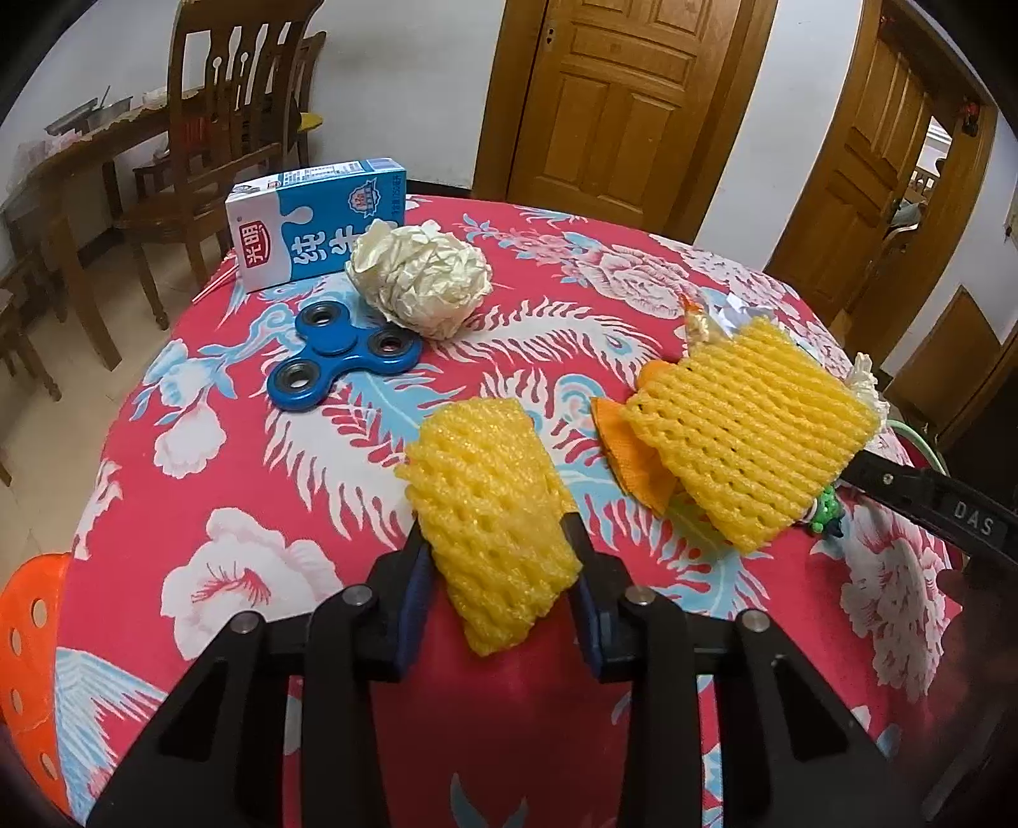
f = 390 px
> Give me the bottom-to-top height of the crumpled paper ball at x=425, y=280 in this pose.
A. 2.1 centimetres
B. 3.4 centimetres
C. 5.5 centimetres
C.
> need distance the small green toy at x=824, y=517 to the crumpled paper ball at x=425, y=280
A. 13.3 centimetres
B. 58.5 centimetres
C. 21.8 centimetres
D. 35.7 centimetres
C.
